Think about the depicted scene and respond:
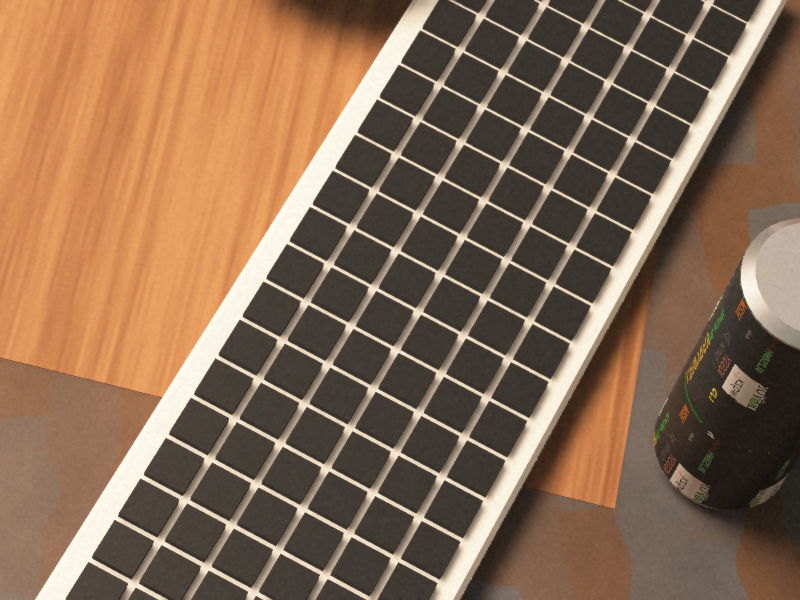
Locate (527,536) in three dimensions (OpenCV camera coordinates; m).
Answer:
(0.047, 0.087, 1.195)

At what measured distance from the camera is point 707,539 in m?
1.207

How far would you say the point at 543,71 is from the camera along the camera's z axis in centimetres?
127.5

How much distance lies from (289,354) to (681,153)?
0.186 metres

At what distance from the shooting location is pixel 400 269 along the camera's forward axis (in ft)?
4.003

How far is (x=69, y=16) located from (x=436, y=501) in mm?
251

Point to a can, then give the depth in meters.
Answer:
[740, 385], 1.135 meters

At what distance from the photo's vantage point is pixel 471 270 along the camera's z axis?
1225mm

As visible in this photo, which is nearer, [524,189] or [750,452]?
[750,452]

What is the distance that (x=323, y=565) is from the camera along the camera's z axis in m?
1.156

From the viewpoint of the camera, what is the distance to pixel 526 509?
1.200 meters

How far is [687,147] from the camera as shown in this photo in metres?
1.273

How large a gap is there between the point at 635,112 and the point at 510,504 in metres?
0.180

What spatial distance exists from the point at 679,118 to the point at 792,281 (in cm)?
18.4

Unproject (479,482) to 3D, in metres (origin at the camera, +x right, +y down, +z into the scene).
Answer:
(0.029, 0.066, 1.182)

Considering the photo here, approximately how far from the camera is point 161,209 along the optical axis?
123.5 cm

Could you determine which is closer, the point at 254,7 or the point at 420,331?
the point at 420,331
